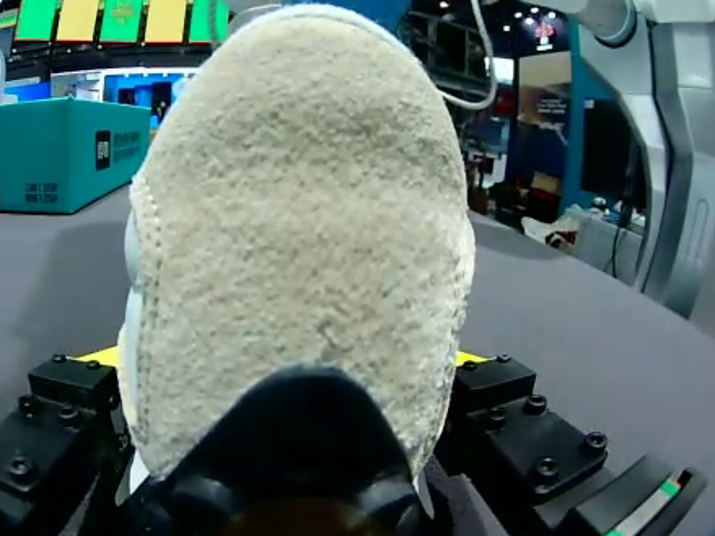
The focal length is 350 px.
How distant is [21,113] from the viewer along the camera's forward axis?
21.9 cm

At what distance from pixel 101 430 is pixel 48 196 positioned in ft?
1.26

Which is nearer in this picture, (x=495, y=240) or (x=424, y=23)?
(x=495, y=240)

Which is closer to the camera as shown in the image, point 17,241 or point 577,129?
point 17,241

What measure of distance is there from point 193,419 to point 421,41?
9.041ft

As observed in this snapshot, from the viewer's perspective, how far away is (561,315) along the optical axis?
23.8cm

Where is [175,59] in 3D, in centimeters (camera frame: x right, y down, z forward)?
(-251.4, -293.5, 371.4)

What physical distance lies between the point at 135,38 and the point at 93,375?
5555mm

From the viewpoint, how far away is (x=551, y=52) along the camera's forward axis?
2.98 m

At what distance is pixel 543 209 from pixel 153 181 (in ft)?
13.15

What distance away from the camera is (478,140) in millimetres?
2830

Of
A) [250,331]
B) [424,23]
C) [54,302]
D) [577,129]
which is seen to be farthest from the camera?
[577,129]

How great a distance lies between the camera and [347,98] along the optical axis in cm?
5.7

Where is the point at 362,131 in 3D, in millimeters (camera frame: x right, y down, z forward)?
(1, -24, 59)

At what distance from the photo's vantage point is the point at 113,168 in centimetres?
40.8

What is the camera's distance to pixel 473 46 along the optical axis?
2319 mm

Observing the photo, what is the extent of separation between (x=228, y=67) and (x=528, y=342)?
21.6 centimetres

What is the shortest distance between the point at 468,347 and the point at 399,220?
0.499ft

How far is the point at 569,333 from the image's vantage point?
0.21 metres

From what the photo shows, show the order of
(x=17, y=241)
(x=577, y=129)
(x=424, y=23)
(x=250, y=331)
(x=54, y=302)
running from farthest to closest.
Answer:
(x=577, y=129) → (x=424, y=23) → (x=17, y=241) → (x=54, y=302) → (x=250, y=331)

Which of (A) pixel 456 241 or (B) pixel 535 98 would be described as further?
(B) pixel 535 98

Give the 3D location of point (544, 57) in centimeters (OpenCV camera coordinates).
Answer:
(238.1, -231.1, 309.4)

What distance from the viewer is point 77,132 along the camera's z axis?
0.28 metres
